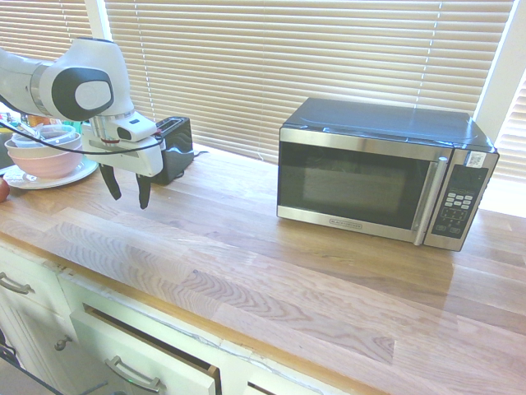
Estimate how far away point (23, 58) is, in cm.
54.4
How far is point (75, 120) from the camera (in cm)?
54.1
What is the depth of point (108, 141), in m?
0.651
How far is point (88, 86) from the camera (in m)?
0.528
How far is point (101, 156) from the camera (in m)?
0.700
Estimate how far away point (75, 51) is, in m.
0.540
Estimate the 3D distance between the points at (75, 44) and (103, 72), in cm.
6.4
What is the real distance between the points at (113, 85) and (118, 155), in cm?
15.2
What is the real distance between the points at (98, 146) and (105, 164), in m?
0.045
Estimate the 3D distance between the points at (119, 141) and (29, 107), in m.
0.150
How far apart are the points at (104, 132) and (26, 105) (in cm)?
12.6
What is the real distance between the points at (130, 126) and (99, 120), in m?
0.058
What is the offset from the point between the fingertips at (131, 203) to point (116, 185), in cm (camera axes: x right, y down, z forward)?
-3.5, -4.2, -0.3
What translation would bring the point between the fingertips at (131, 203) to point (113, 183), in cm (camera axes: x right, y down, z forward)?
-3.7, -4.5, -1.1
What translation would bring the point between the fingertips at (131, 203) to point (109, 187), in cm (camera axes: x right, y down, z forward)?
-4.7, -3.8, -1.1
